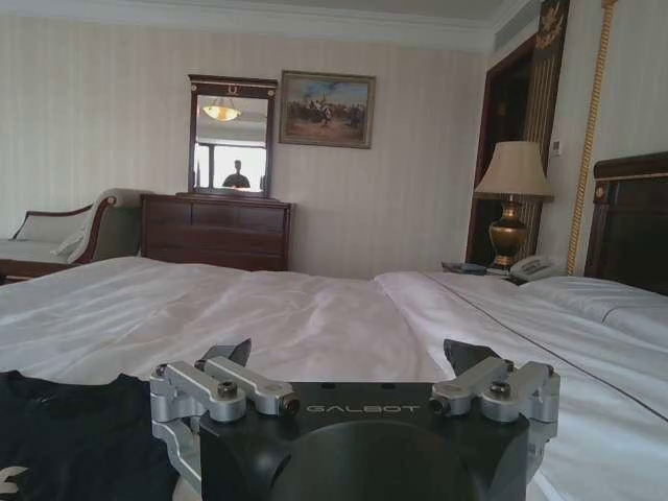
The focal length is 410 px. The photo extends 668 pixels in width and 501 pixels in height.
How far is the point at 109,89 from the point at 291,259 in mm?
2146

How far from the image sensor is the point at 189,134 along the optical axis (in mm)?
3498

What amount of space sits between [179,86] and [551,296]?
3.313 metres

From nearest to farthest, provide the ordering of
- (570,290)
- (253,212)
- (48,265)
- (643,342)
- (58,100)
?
1. (643,342)
2. (570,290)
3. (48,265)
4. (253,212)
5. (58,100)

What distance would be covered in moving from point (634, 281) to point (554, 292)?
0.438 meters

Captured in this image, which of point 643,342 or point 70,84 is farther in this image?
point 70,84

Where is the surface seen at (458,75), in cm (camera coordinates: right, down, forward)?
(111.6, -154.0, 350.5)

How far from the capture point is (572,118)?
219.5cm

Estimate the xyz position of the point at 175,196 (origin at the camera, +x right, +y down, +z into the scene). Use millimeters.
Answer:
(-1175, -439, 3125)

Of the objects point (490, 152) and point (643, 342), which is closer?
point (643, 342)

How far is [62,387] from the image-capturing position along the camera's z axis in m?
0.604

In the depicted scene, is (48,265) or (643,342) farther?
(48,265)

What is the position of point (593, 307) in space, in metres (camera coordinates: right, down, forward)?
(0.827, 0.167, 1.269)

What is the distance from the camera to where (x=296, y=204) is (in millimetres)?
3629

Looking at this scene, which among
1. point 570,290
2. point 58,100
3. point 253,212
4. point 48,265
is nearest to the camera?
point 570,290

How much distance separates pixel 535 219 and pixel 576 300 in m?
1.250

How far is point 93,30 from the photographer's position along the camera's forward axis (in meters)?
3.415

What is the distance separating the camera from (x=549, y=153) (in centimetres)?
239.6

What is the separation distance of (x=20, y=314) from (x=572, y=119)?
254.0 centimetres

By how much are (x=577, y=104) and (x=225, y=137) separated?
8.548 ft

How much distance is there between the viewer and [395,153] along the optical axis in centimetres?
358.6

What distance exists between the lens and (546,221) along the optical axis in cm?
239.1

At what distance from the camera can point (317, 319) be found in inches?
40.40
